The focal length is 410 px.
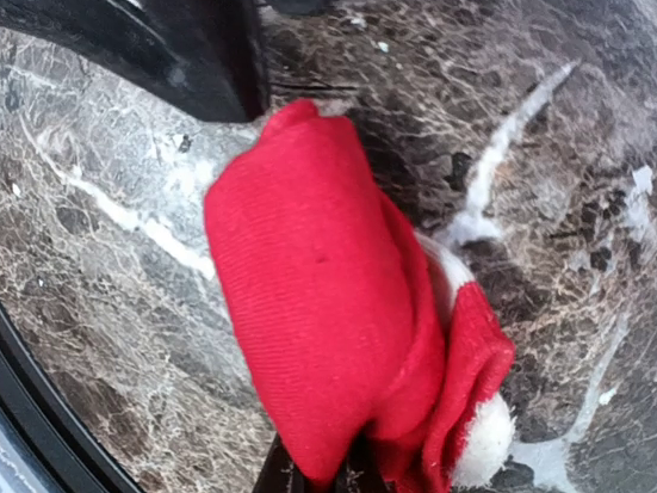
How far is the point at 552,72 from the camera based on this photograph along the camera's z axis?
0.258 feet

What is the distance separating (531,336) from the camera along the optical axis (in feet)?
0.28

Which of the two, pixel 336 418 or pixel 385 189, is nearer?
pixel 336 418

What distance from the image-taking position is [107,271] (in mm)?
107

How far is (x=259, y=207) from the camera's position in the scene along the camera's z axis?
6.1 cm

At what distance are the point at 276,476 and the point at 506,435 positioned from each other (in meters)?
0.04

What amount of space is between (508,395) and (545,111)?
0.07 meters

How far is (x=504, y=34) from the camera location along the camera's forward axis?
0.261ft

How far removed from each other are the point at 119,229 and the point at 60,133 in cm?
4.0

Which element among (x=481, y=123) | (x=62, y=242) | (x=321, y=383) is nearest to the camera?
(x=321, y=383)

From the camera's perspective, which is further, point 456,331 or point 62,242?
point 62,242

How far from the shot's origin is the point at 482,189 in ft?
0.28

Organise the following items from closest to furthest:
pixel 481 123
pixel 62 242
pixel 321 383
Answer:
pixel 321 383 < pixel 481 123 < pixel 62 242

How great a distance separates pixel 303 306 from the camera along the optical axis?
6.1 cm

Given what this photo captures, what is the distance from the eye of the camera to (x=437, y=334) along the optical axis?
67 mm

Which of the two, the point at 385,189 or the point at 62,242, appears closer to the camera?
the point at 385,189

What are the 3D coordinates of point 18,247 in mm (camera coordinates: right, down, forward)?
(-108, 0, 114)

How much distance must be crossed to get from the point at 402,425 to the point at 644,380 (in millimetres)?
70

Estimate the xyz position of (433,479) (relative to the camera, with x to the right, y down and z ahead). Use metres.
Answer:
(0.022, 0.049, 0.075)

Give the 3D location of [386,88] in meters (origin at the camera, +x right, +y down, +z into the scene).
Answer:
(0.013, -0.035, 0.087)

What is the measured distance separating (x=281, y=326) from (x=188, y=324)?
5.1cm

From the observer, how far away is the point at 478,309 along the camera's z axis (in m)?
0.07

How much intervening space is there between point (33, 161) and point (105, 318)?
2.30 inches
